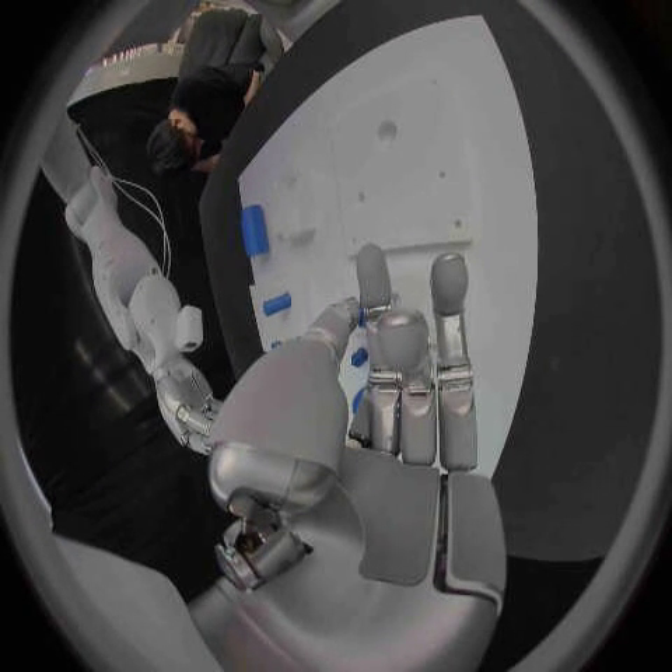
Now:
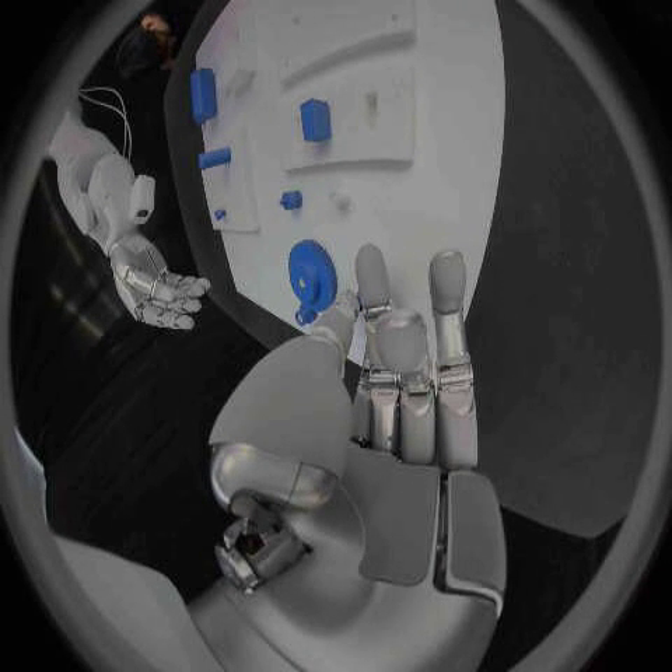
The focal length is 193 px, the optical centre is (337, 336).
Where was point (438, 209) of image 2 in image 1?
[484, 376]
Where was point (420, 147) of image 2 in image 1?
[472, 334]
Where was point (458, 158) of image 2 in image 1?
[500, 341]
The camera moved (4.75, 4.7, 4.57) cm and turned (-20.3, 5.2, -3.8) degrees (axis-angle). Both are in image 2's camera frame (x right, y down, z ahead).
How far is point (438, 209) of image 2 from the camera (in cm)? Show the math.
In image 1: (484, 376)
Lens distortion: too large to triangulate
Depth by eye ~ 9.6 cm
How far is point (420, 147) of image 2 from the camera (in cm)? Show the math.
In image 1: (472, 334)
Lens distortion: too large to triangulate
Depth by eye ~ 8.5 cm
